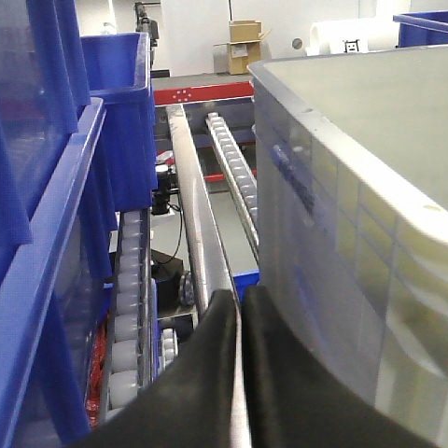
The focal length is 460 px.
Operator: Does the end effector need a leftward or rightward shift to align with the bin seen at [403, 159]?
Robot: right
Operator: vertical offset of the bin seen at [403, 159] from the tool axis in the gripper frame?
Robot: 43 mm down
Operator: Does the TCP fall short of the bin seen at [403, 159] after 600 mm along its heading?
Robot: no
